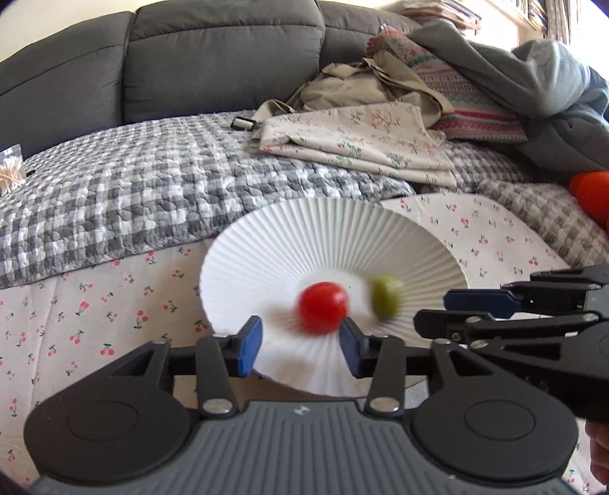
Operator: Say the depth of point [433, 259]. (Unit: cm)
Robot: Approx. 24.1 centimeters
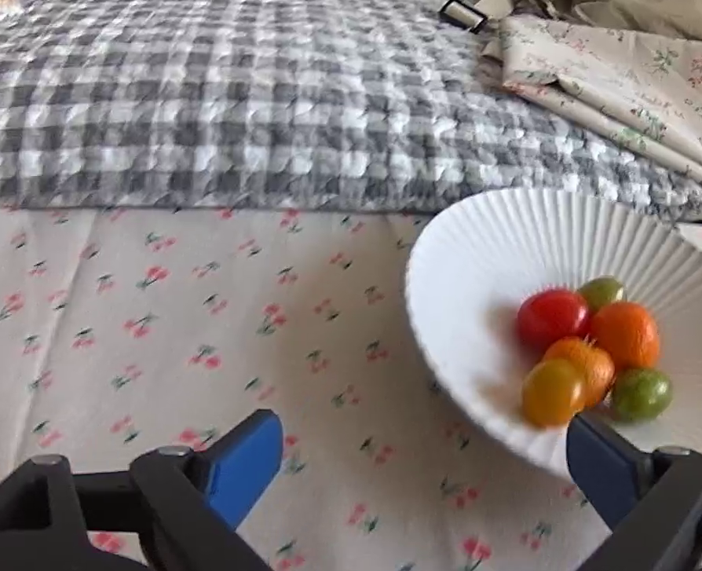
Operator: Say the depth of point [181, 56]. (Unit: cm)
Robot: Approx. 38.8 centimeters
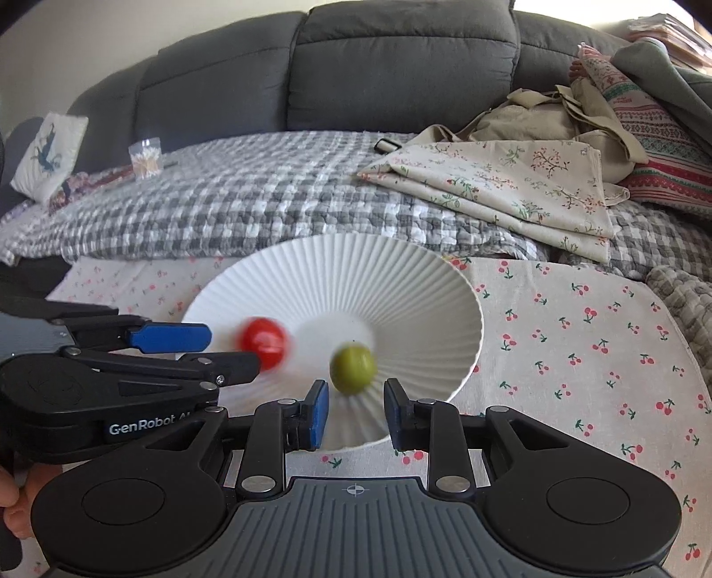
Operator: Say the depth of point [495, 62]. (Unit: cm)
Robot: Approx. 57.7 centimeters
